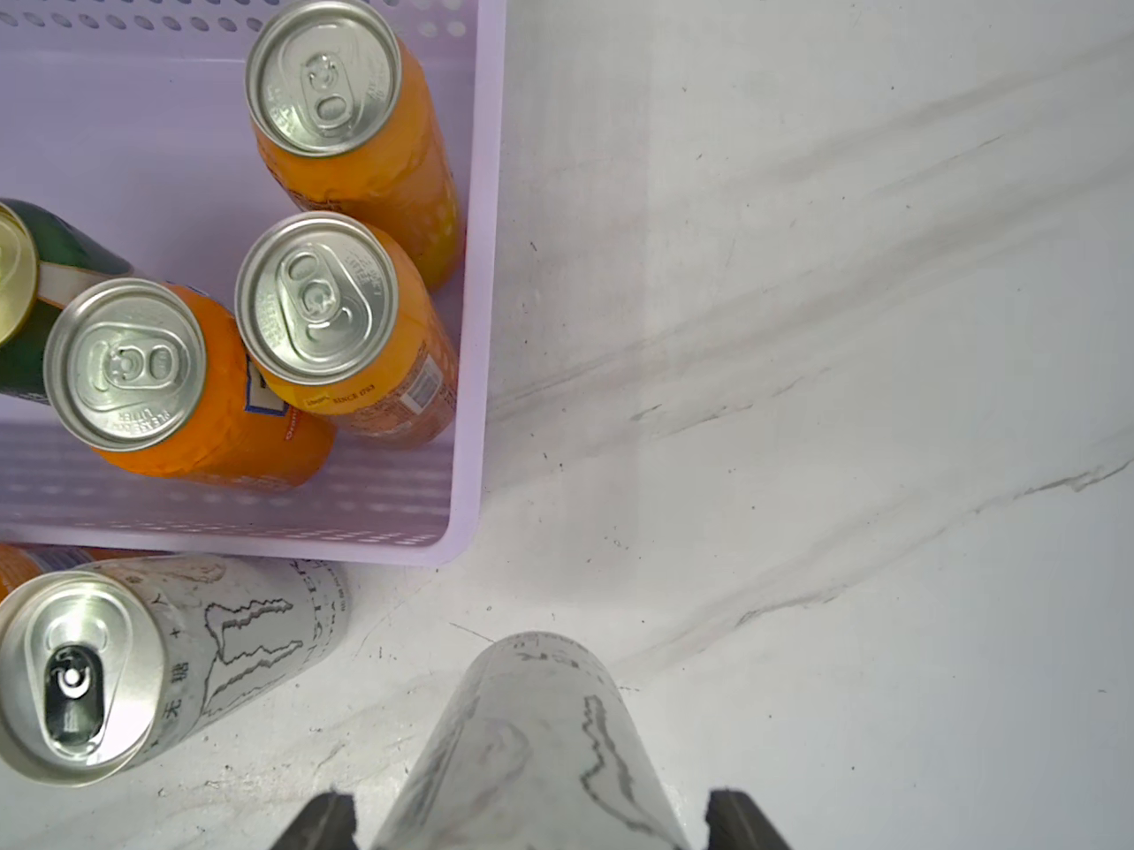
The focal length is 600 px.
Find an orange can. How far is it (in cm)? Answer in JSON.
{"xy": [337, 87], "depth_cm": 20.1}
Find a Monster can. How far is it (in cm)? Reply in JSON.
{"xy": [119, 651], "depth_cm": 16.3}
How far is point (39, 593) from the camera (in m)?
0.164
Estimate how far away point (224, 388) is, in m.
0.203
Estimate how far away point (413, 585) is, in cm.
30.3
